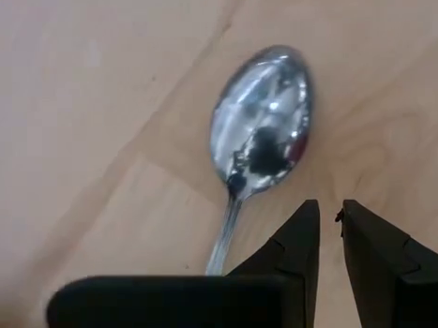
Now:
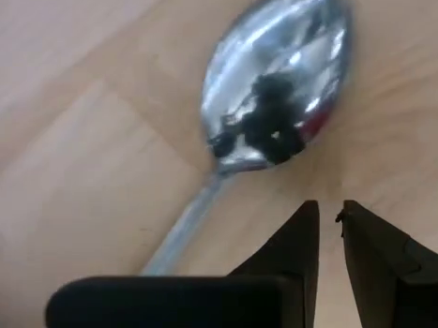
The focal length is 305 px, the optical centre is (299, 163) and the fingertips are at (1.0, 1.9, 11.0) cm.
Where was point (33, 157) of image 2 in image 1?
[103, 222]
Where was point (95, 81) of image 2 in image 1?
[137, 158]
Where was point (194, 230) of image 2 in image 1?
[225, 253]
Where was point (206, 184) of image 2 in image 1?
[227, 213]
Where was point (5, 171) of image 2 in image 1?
[85, 236]
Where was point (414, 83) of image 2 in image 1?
[367, 102]
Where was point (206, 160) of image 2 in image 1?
[225, 198]
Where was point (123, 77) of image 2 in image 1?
[157, 150]
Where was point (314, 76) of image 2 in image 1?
[290, 116]
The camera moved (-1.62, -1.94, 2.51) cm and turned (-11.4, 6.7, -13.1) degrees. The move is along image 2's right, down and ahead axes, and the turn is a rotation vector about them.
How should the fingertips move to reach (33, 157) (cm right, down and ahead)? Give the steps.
Same point in image 1: (103, 222)
Lens distortion: small
With the camera's turn undone = (103, 222) rotated by (11.4, -6.7, 13.1) degrees = (47, 110)
Shift in y = 110 - 157 = -47 px
Pixels from centre = 110 - 163 = -53 px
Depth = (focal length · move down - pixels from centre · move ahead) / shift = (305 · (-1.94) - (-53) · 2.51) / (-47) = (-591.7 - (-133.03)) / (-47) = -458.67 / (-47) = 9.8 cm
Right of the camera ≈ -8.7 cm
Down from the camera ≈ -0.2 cm
From the fingertips = (right, down, depth) - fingertips = (-8.7, -0.2, 9.8) - (1.0, 1.9, 11.0) = (-9.7, -2.1, -1.2) cm
If I closed now, would that point be between the fingertips? no
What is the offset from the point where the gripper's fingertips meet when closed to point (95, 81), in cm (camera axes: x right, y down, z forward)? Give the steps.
Same point in image 1: (137, 158)
Lens distortion: small
With the camera's turn undone = (137, 158) rotated by (11.4, -6.7, 13.1) degrees = (94, 48)
Shift in y = 48 - 81 = -33 px
Pixels from centre = 48 - 163 = -115 px
Depth = (focal length · move down - pixels from centre · move ahead) / shift = (305 · (-1.94) - (-115) · 2.51) / (-33) = (-591.7 - (-288.65)) / (-33) = -303.05 / (-33) = 9.2 cm
Right of the camera = (x - centre x) · depth / focal length = (95 - 299) · 9.2 / 305 = -6.2 cm
Down from the camera = (y - centre y) · depth / focal length = (81 - 163) · 9.2 / 305 = -2.5 cm
From the fingertips = (right, down, depth) - fingertips = (-6.2, -2.5, 9.2) - (1.0, 1.9, 11.0) = (-7.2, -4.4, -1.8) cm
If I closed now, would that point be between the fingertips? no
